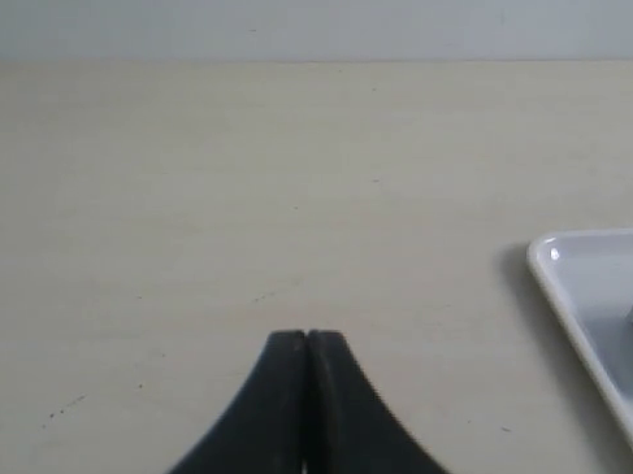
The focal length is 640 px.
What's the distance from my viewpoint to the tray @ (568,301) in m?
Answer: 0.382 metres.
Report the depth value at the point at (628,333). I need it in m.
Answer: Estimated at 0.363 metres.
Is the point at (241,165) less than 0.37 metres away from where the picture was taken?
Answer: No.
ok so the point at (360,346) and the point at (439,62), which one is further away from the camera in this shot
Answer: The point at (439,62), I'd say.
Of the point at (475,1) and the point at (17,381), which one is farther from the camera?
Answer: My answer is the point at (475,1).
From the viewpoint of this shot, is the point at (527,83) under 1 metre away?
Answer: Yes.
